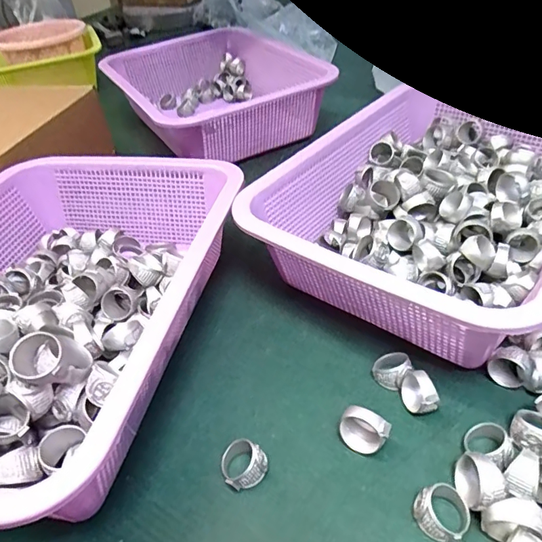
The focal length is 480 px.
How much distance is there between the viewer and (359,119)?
1.463ft

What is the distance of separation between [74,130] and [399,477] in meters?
0.50

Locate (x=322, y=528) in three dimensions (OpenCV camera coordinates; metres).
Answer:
(0.027, 0.135, 0.253)

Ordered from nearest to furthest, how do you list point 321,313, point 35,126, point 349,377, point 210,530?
point 210,530 < point 349,377 < point 321,313 < point 35,126

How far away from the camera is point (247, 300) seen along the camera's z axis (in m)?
0.40

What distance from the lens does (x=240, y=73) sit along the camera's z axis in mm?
726

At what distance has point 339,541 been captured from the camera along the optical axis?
0.25 meters

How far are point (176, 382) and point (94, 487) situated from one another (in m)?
0.10

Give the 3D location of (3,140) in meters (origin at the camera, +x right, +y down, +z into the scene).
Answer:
(-0.256, -0.125, 0.464)

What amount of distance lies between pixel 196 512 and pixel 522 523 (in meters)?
0.17

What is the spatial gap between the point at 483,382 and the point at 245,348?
163mm

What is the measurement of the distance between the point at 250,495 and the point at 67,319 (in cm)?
15.5

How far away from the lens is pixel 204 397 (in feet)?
1.06

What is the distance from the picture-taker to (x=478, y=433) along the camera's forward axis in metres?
0.28

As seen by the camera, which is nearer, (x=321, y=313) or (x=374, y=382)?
(x=374, y=382)

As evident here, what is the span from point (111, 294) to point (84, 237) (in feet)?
0.34

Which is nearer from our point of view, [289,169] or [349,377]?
[349,377]

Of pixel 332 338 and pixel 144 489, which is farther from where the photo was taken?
pixel 332 338

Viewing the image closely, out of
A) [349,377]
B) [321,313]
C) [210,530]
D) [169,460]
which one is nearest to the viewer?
[210,530]

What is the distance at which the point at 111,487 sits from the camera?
27.6cm

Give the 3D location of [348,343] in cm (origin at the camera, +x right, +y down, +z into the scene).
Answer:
(5.6, 5.2, 34.8)

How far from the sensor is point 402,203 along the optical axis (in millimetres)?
389

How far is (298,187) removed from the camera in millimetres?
403
